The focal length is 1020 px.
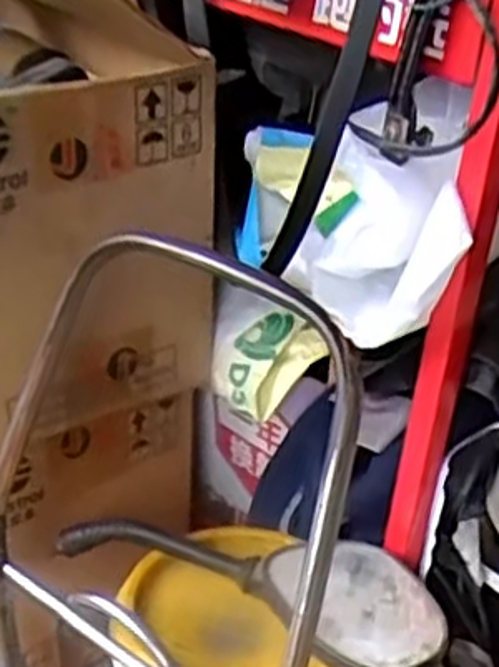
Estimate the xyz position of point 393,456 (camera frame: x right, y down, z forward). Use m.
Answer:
(0.098, 0.084, 0.694)

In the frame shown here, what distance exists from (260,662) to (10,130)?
0.359 metres

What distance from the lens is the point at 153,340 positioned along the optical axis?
728 millimetres

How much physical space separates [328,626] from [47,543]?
233 millimetres

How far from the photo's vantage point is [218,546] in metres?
0.748

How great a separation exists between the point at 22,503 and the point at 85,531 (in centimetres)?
5.0

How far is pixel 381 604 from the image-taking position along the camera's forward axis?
64.7 centimetres

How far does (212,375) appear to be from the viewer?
775 millimetres

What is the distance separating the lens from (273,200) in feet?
2.348

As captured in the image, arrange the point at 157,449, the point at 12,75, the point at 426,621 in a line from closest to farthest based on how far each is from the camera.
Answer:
the point at 426,621, the point at 12,75, the point at 157,449

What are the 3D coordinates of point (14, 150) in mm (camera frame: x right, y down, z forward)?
(-133, -102, 601)

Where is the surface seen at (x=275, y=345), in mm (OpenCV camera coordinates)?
(19, 9, 759)

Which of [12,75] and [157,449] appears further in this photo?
[157,449]

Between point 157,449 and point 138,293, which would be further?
point 157,449

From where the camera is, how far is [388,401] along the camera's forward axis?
698mm

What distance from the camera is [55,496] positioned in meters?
0.747

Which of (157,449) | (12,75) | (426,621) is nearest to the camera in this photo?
(426,621)

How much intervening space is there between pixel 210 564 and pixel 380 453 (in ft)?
0.473

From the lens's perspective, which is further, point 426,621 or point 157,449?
point 157,449

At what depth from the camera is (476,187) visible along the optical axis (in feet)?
1.893

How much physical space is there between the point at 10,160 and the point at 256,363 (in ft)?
0.789

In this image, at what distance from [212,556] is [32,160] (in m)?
0.293

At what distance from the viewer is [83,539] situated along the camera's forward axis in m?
0.742
